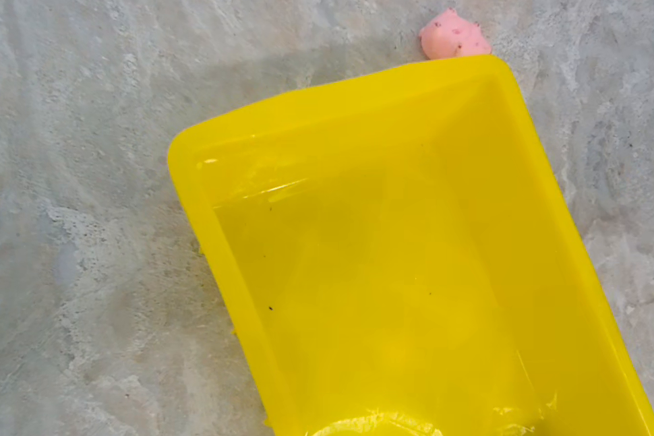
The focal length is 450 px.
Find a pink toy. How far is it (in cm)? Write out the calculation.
Position in the image: (448, 37)
Opposite edges: (419, 36), (480, 30)
Span in the image = √((480 − 419)² + (36 − 30)²) = 61 px
Actual span ≈ 3.9 cm
Distance = focal length × actual span / span in the image = 450 × 3.9 / 61 = 28.8 cm
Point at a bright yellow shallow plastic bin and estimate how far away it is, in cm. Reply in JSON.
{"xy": [457, 405], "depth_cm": 27.1}
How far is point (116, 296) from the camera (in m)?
0.226
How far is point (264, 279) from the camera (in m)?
0.247
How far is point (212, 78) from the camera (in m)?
0.263
